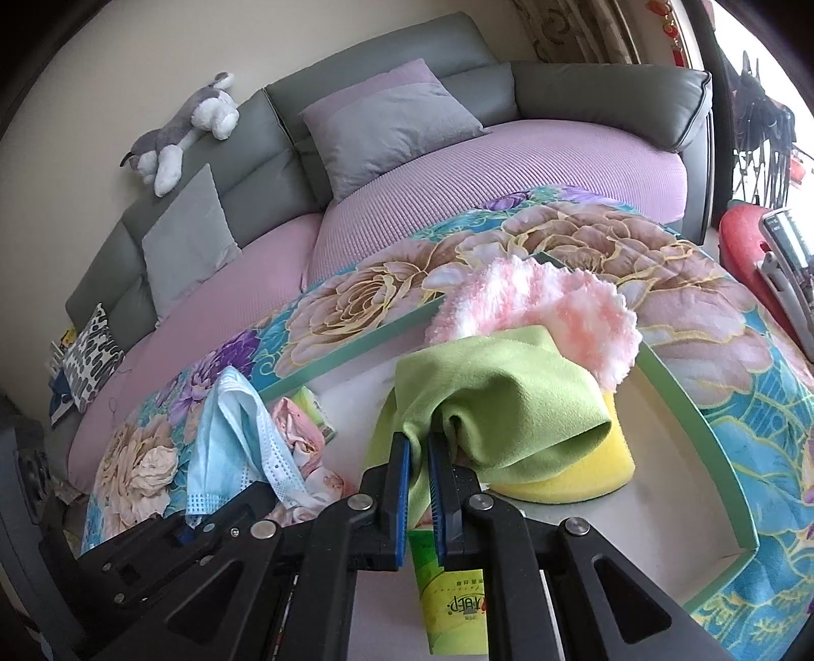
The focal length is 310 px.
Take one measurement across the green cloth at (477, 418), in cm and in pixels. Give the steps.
True span ≈ 5.9 cm
Edges: (451, 341), (500, 483)
Span in pixels = sqrt((500 - 451)^2 + (483 - 341)^2) = 150 px
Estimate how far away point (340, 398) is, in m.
0.232
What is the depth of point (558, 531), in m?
0.063
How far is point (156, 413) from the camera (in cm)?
38.1
